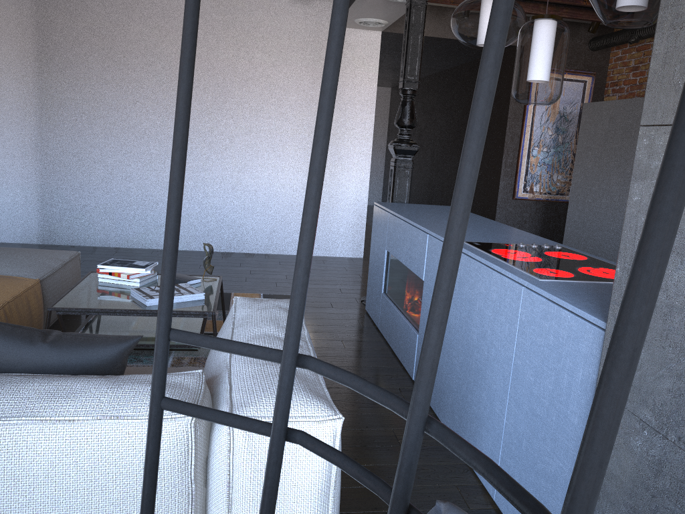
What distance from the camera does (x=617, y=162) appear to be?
5273 mm

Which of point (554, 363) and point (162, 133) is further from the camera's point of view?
point (162, 133)

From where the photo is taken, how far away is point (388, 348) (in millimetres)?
3749

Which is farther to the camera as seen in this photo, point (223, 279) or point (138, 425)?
point (223, 279)

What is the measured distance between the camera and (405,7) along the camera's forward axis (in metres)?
5.06

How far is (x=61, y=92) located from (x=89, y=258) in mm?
1682

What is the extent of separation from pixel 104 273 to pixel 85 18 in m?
3.69

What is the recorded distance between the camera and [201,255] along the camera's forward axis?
6117 mm

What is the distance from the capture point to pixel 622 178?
519cm

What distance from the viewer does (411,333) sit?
3.30 metres

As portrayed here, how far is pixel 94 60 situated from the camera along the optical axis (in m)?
5.84

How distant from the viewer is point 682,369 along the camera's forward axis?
1253 millimetres

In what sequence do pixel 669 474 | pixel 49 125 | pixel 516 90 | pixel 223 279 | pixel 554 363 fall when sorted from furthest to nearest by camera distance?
1. pixel 49 125
2. pixel 223 279
3. pixel 516 90
4. pixel 554 363
5. pixel 669 474

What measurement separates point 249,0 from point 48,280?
3700 mm

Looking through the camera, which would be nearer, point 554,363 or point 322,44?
point 554,363

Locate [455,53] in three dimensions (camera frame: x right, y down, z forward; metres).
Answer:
(1.39, -2.54, 7.28)

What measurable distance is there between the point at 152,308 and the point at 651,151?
2244 millimetres

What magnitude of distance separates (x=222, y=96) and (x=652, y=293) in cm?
625

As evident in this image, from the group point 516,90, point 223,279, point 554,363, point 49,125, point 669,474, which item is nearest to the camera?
point 669,474

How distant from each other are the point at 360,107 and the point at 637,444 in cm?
537

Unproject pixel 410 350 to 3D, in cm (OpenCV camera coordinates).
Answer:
(38, 50, 330)

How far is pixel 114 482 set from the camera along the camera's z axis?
1.27 metres

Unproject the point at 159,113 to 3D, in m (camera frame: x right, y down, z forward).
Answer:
(-1.86, -1.50, 6.02)
